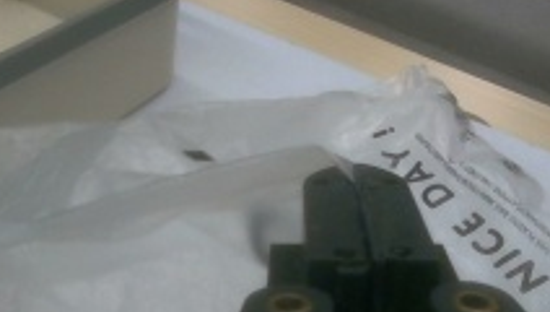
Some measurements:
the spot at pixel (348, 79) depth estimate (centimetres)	44
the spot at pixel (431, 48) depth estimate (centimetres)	191
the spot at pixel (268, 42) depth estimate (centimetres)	46
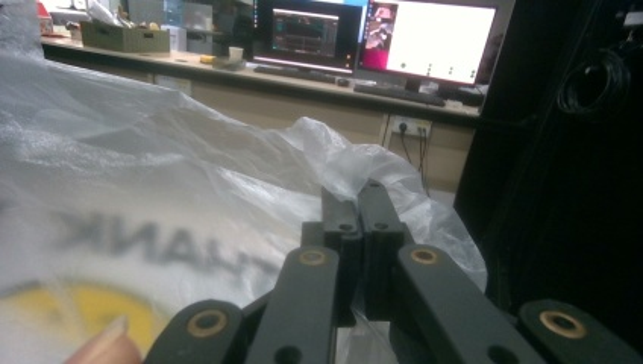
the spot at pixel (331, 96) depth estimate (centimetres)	140
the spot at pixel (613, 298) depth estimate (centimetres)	89
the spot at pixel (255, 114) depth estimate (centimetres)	174
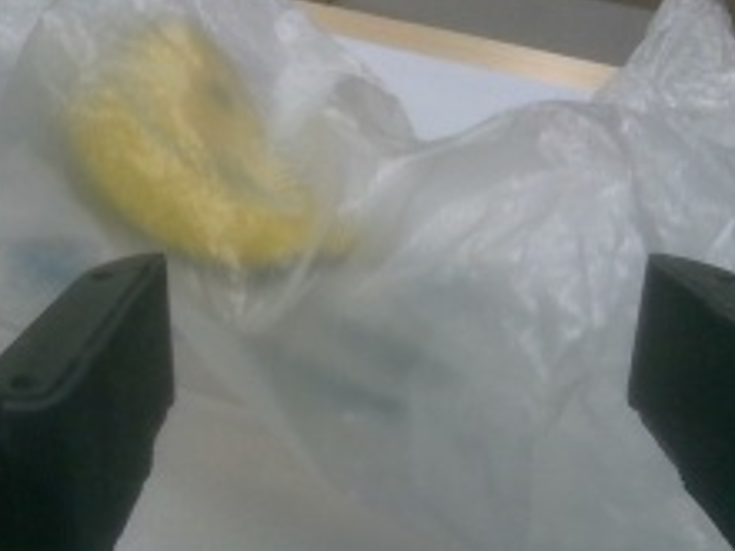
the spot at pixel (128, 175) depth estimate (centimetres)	18
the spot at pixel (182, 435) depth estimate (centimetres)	23
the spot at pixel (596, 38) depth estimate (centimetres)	231
